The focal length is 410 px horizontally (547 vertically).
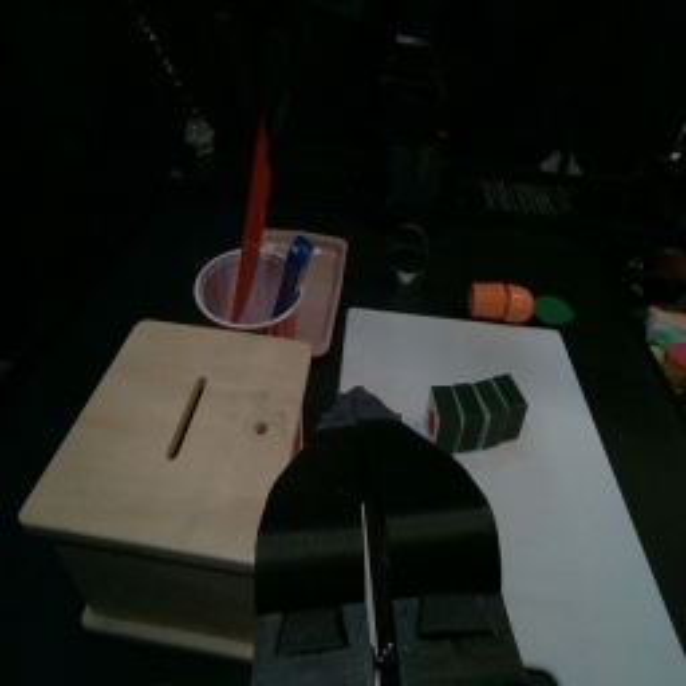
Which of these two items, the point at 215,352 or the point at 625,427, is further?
the point at 625,427

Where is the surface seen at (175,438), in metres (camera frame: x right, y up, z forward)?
(-0.111, -0.046, 0.271)

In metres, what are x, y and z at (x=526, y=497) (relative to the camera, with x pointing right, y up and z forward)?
(0.173, -0.108, 0.391)

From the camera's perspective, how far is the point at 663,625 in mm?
323

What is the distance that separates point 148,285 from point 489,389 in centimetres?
47.2

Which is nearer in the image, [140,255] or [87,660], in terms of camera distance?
[87,660]

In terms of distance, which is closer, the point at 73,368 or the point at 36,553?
the point at 36,553

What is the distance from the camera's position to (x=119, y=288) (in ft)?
1.919

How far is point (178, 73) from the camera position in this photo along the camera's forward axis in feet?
2.761

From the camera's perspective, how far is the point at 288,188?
0.785 m

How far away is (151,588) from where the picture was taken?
0.264 m

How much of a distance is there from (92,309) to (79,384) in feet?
0.386

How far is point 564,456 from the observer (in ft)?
1.384

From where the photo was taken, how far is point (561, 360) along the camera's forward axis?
511mm

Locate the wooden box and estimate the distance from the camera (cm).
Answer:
[175, 443], 27.1 cm

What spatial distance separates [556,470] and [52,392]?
54.4cm

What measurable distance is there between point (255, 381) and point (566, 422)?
0.347 m

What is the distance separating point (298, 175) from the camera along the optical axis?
0.826 m
